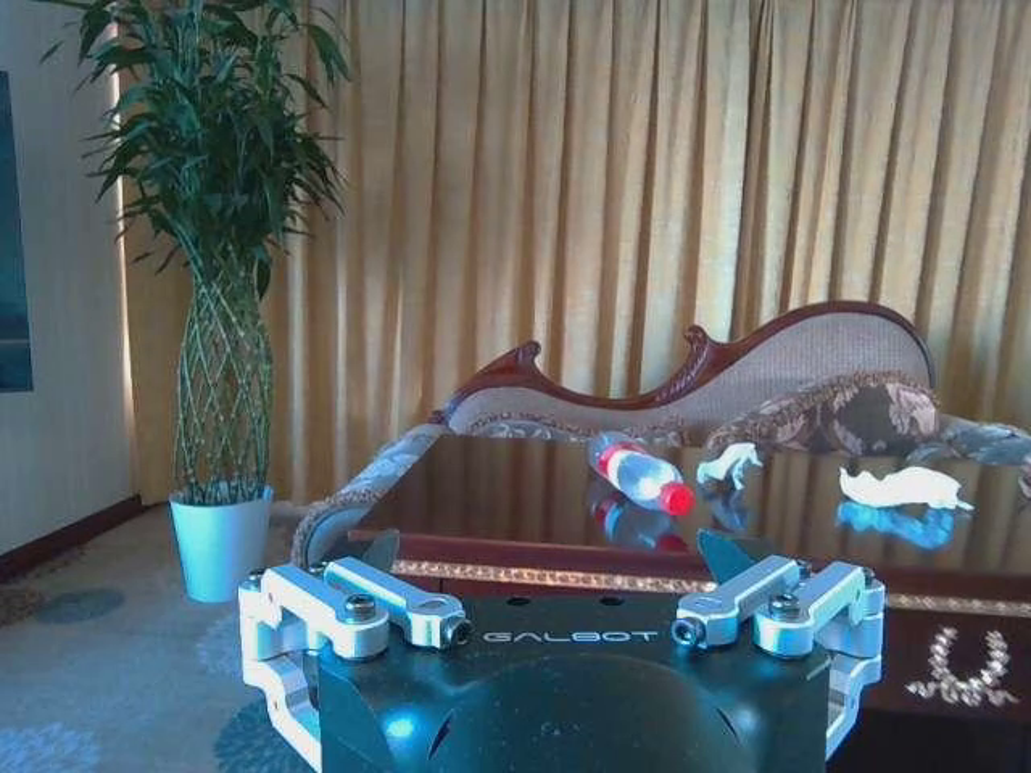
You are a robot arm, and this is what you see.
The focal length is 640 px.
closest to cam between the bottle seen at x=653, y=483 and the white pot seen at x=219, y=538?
the bottle

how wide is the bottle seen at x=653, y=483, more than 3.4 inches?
no

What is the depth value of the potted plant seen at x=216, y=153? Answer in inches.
75.4 inches

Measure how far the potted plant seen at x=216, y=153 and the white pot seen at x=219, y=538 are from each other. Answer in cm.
122.1 centimeters

